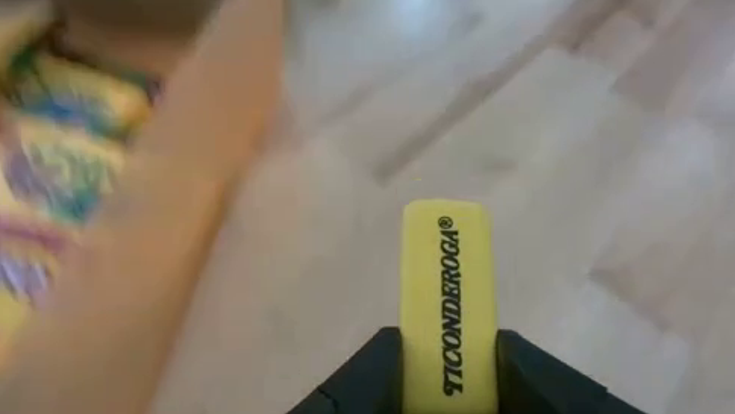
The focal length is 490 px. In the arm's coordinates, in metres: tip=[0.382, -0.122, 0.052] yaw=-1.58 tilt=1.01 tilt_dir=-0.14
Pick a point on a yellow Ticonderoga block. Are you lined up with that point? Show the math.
Yellow Ticonderoga block: pixel (449, 328)
Spot straight below the gripper: (446, 351)
Gap right in the picture ≈ -0.002 m
Gap up in the picture ≈ -0.001 m
Picture right, in the arm's axes = (cos(yaw), sin(yaw)) = (cos(-1.58), sin(-1.58)) = (-0.009, -1.000)
Picture up, in the arm's axes = (-sin(yaw), cos(yaw)) = (1.000, -0.009)
Move = gap right * picture right + gap up * picture up = -0.002 * (-0.009, -1.000) + (-0.001) * (1.000, -0.009) = (-0.001, 0.002) m
Target = tip + move = (0.382, -0.122) + (-0.001, 0.002) = (0.381, -0.120) m
Distance to move = sqrt((-0.001)^2 + 0.002^2) = 0.002 m
Lined up (within 0.02 m)? 0.002 < 0.02, so yes
